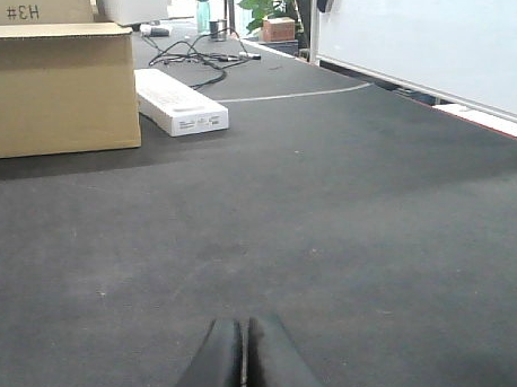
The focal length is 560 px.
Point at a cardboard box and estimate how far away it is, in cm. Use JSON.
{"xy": [38, 89], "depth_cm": 103.4}
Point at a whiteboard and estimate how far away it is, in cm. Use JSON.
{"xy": [496, 41], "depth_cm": 123.2}
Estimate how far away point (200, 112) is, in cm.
122.8
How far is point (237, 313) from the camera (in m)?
0.606
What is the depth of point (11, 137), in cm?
105.8
